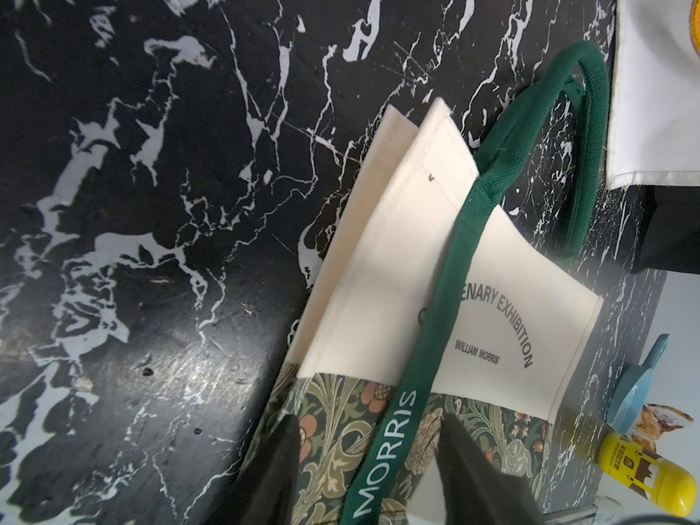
Input: Suppose a robot must pull the yellow bottle at 653,476, not push it, so it lines up with the image centre. Which side of the yellow bottle at 653,476 should the gripper hold, left or right?
Output: Left
Input: If this photo were printed as a transparency, would the yellow bottle at 653,476 appear on the right or left when viewed face-up?
Output: Right
